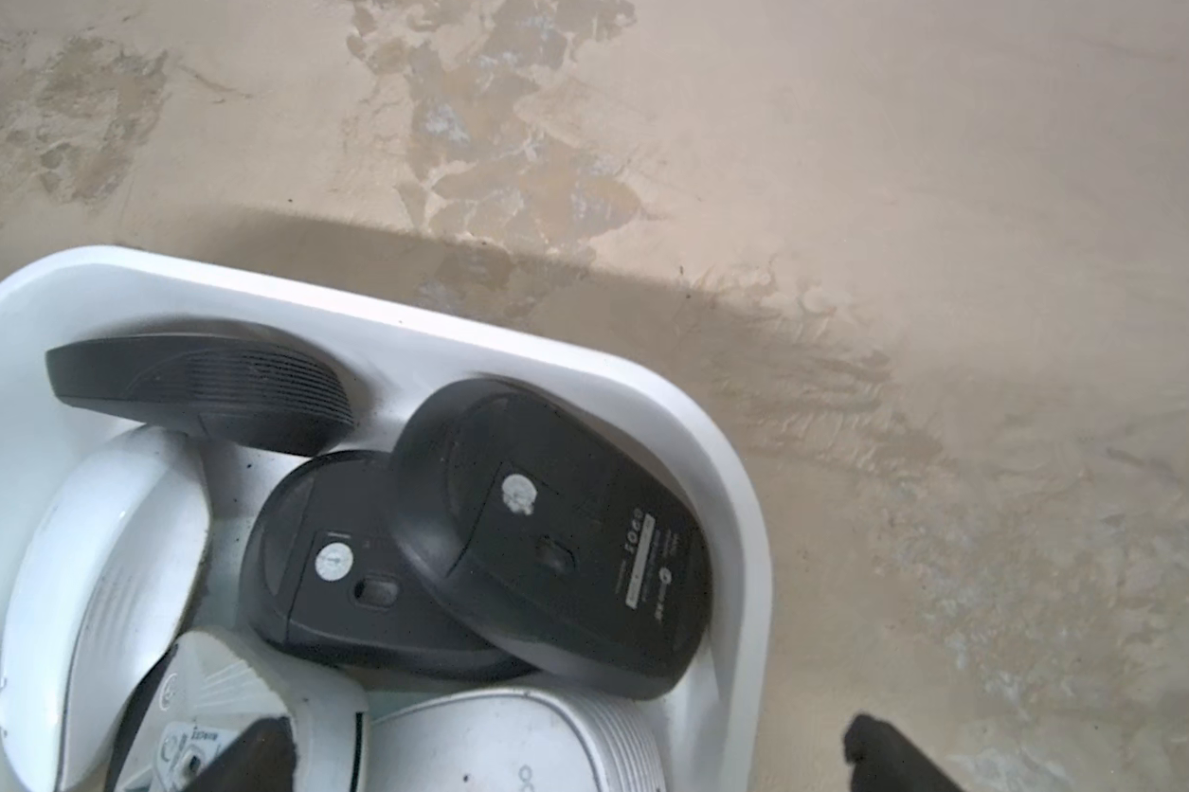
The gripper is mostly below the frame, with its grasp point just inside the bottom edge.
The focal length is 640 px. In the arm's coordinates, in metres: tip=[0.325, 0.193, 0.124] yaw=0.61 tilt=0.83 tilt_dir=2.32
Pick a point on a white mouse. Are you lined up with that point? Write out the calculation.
White mouse: pixel (507, 782)
Going straight down, the gripper lands at: (618, 713)
Gap right in the image ≈ -0.028 m
Gap up in the image ≈ -0.016 m
Image right, in the arm's axes = (cos(yaw), sin(yaw)) = (cos(0.61), sin(0.61)) = (0.820, 0.573)
Image up, in the arm's axes = (-sin(yaw), cos(yaw)) = (-0.573, 0.820)
Move = gap right * image right + gap up * image up = -0.028 * (0.820, 0.573) + (-0.016) * (-0.573, 0.820) = (-0.014, -0.029) m
Target = tip + move = (0.325, 0.193) + (-0.014, -0.029) = (0.311, 0.164) m
Length of the move = sqrt((-0.014)^2 + (-0.029)^2) = 0.032 m
Lined up (within 0.02 m)? 0.032 >= 0.02, so no
